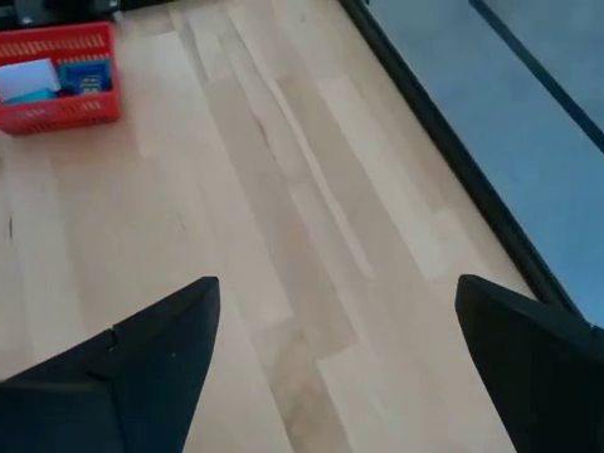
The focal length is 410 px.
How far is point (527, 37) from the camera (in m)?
1.872
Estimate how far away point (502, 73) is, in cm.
175.5
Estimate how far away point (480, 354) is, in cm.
9.6
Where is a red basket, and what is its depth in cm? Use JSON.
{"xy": [71, 43], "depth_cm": 48.2}
